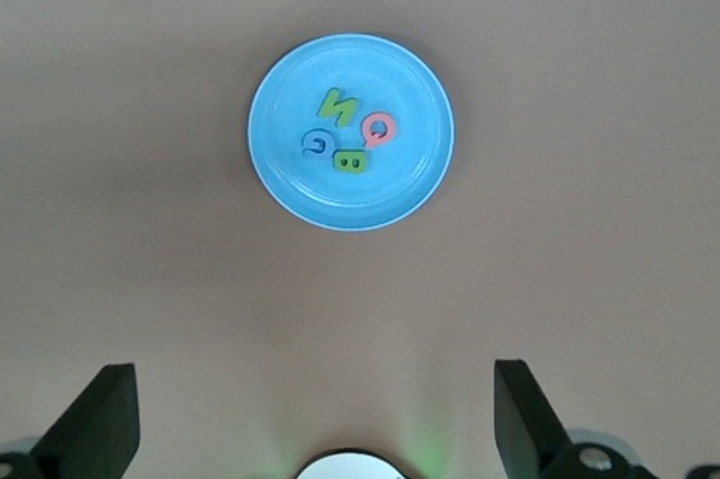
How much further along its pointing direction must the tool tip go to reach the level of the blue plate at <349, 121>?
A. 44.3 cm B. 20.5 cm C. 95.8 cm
A
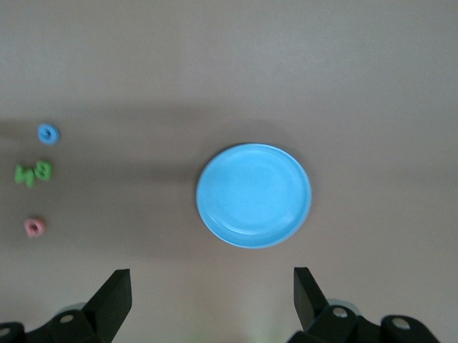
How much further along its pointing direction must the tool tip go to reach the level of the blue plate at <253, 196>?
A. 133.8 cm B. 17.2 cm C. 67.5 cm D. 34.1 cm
D
